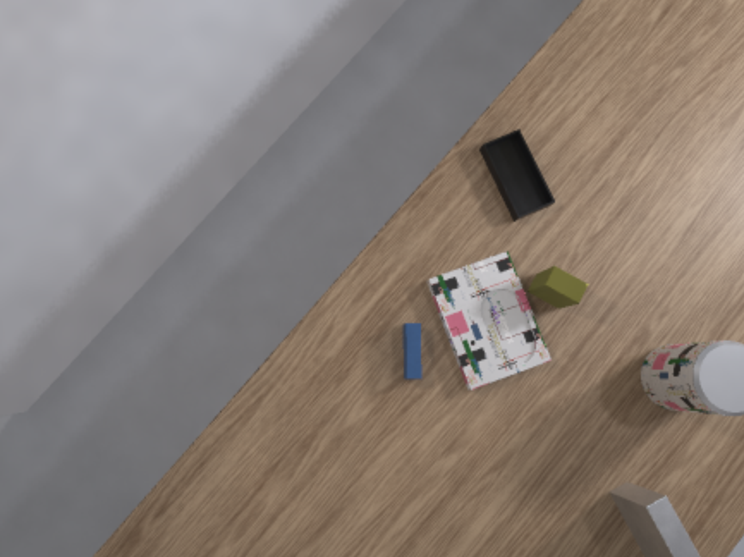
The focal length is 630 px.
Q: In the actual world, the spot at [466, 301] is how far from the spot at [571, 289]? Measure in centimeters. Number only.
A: 11
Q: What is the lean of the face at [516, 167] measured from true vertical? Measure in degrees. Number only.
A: 89
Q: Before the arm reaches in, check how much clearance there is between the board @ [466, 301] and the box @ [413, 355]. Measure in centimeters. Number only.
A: 3
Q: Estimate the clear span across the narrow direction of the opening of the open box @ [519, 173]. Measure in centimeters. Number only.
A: 4
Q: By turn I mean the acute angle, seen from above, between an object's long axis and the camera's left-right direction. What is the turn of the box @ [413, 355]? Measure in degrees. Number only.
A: 90
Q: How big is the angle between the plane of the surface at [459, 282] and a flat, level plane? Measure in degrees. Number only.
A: 0
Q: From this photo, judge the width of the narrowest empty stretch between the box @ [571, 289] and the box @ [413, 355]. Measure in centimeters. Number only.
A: 13
